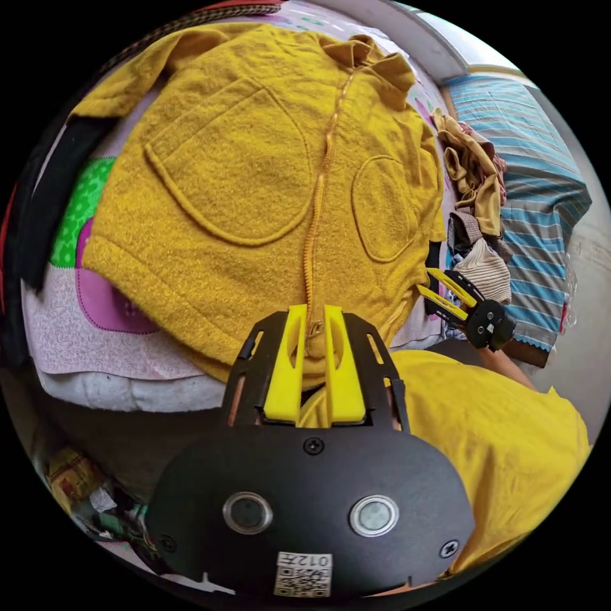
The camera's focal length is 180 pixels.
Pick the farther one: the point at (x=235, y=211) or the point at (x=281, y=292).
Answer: The point at (x=281, y=292).
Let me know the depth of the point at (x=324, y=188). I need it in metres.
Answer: Roughly 0.205 m from the viewpoint.
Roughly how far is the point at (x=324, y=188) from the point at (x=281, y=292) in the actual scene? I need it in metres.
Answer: Straight line: 0.149 m.
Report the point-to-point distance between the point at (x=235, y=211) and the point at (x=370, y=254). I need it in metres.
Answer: About 0.207 m apart.
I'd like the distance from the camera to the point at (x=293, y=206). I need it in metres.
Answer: Around 0.191 m.
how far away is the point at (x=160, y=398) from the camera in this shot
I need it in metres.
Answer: That's 0.161 m.
